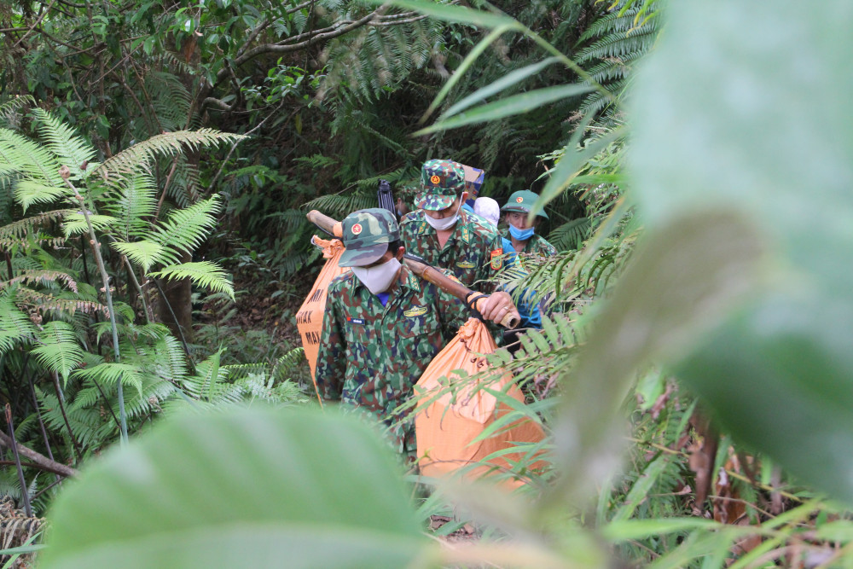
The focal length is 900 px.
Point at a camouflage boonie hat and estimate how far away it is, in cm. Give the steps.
Position in the image: (368, 236)
Opposite edges: (340, 266), (389, 211)
Apparent span = √((389 - 340)² + (266 - 211)²) = 74 px
Physical span ≈ 30.7 cm
Depth = focal length × physical span / apparent span = 900 × 30.7 / 74 = 373.4 cm
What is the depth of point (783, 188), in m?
1.254
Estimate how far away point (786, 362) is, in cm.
125.3
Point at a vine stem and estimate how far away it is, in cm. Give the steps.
Position in the image: (107, 293)
Opposite edges: (64, 165), (125, 442)
Apparent span = √((125 - 64)² + (442 - 165)²) = 284 px
Physical span ≈ 100.5 cm
Depth = focal length × physical span / apparent span = 900 × 100.5 / 284 = 318.5 cm
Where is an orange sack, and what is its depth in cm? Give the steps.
Position in the image: (466, 409)
Opposite edges: (466, 323), (471, 473)
Apparent span = √((471 - 466)² + (473 - 323)²) = 150 px
Physical span ≈ 54.9 cm
Depth = focal length × physical span / apparent span = 900 × 54.9 / 150 = 329.4 cm
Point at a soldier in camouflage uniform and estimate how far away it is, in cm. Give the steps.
Position in the image: (384, 324)
Opposite edges: (384, 210), (394, 445)
Apparent span = √((394 - 384)² + (445 - 210)²) = 235 px
Physical span ≈ 100.4 cm
Depth = focal length × physical span / apparent span = 900 × 100.4 / 235 = 384.5 cm
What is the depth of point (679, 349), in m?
1.259
